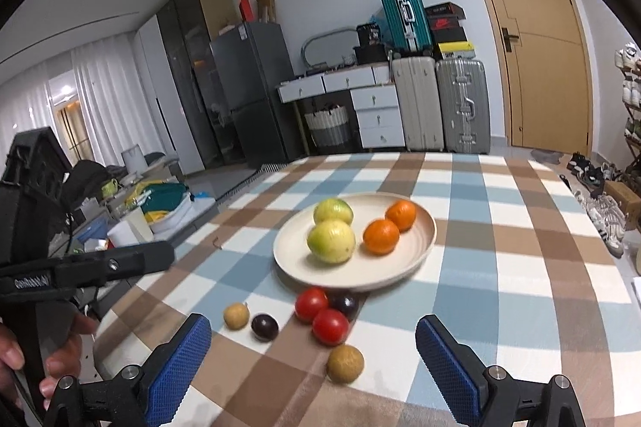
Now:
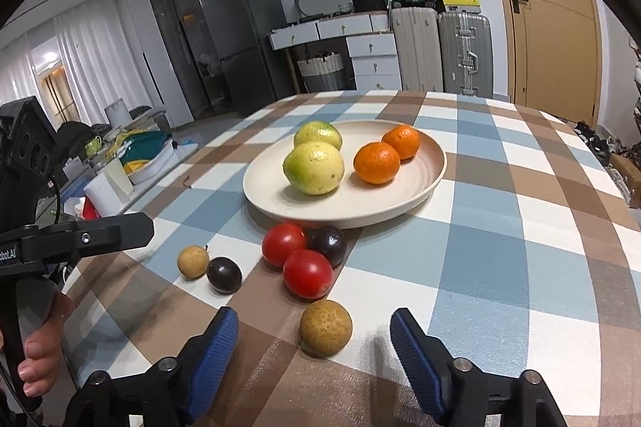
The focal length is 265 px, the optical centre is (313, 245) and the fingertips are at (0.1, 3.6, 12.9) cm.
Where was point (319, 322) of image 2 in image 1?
[342, 359]
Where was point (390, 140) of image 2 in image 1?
[391, 215]
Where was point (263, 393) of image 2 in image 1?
[300, 412]
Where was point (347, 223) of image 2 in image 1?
[359, 288]
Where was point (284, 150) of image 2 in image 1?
[304, 221]
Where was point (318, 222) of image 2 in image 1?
[337, 288]
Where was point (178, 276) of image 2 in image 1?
[222, 326]
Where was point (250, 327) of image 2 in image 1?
[288, 365]
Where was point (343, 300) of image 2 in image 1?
[356, 344]
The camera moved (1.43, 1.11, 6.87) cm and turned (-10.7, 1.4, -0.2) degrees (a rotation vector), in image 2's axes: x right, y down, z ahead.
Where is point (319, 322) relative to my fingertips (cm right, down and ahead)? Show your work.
Match in image 1: (342, 359)
Lens distortion: too large to triangulate
Depth by eye ≈ 14.2 cm
Right of the camera ≈ 0.4 cm
Down from the camera ≈ 4.3 cm
Offset = (right, down, depth) − fingertips = (0.4, 4.3, 14.2) − (0.1, 3.6, 12.9) = (0.3, 0.7, 1.3) cm
Is that point where the fingertips would close? maybe
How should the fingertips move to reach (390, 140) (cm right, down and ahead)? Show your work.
Match in image 1: (391, 215)
Lens distortion: too large to triangulate
Depth by eye ≈ 26.3 cm
Right of the camera ≈ 8.4 cm
Down from the camera ≈ -11.5 cm
Offset = (right, down, depth) − fingertips = (8.4, -11.5, 26.3) − (0.1, 3.6, 12.9) = (8.3, -15.1, 13.4) cm
Is that point where the fingertips would close? no
